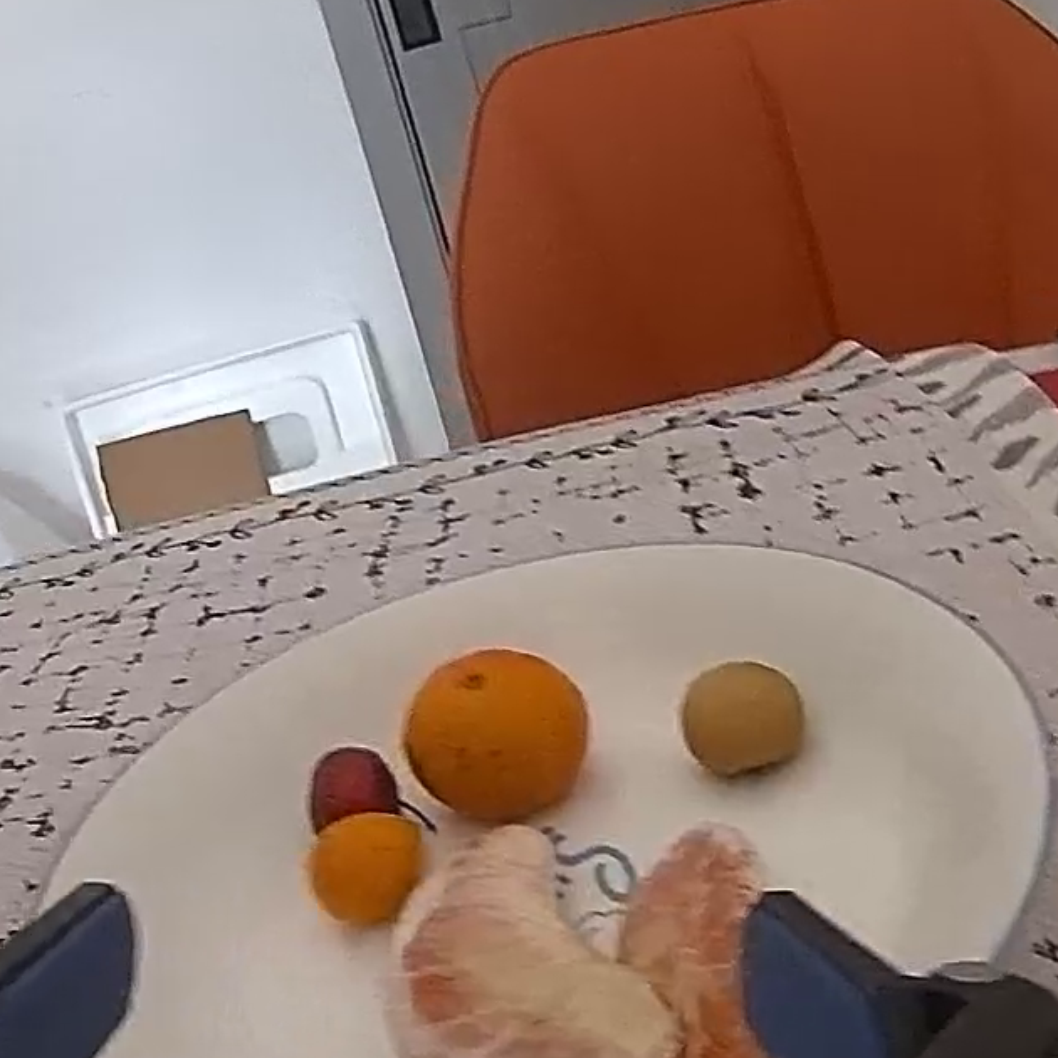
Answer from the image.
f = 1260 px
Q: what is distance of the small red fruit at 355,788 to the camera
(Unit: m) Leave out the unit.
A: 0.286
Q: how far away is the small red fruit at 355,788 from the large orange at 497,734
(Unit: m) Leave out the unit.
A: 0.036
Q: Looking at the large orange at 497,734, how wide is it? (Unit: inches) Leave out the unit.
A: 1.7
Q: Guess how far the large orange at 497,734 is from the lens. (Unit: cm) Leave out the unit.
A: 27.5
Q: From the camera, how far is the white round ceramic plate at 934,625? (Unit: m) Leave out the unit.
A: 0.253
